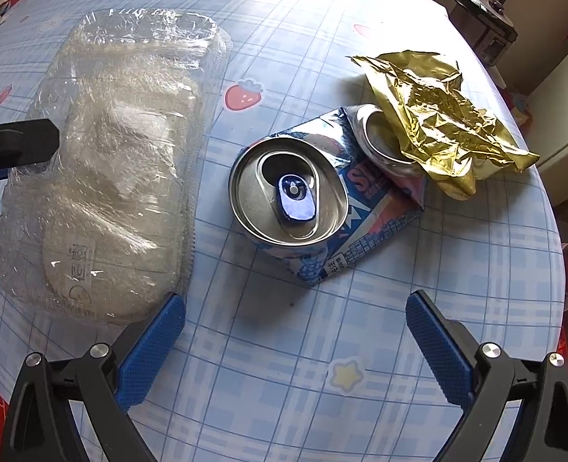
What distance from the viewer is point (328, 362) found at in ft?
0.407

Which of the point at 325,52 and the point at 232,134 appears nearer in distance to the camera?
the point at 232,134

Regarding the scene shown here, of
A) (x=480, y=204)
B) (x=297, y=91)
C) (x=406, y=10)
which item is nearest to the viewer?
(x=480, y=204)

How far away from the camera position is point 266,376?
12.0cm

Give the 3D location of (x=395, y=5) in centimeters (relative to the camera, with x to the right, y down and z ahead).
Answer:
(14.6, -29.6, 24.7)

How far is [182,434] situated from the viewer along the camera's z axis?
0.105 meters

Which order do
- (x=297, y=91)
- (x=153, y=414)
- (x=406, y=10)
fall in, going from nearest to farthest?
(x=153, y=414)
(x=297, y=91)
(x=406, y=10)

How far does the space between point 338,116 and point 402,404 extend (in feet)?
0.583

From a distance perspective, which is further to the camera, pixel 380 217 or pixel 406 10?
pixel 406 10

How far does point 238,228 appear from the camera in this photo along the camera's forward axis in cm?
14.0

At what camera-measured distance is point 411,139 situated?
145 millimetres

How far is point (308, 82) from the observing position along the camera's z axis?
17.7 centimetres

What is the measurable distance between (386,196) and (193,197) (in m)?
0.107

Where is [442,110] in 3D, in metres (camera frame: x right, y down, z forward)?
(0.118, -0.088, 0.164)

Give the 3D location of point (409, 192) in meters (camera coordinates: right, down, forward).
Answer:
(0.071, -0.021, 0.142)

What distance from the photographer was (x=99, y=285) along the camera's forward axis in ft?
0.308

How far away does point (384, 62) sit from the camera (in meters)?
0.168

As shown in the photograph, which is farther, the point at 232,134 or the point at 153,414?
the point at 232,134

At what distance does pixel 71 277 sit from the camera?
0.091m

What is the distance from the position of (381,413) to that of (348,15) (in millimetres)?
342

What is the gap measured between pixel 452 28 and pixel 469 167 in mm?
306

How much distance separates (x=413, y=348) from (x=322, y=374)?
52 mm

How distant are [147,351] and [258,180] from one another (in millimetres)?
81
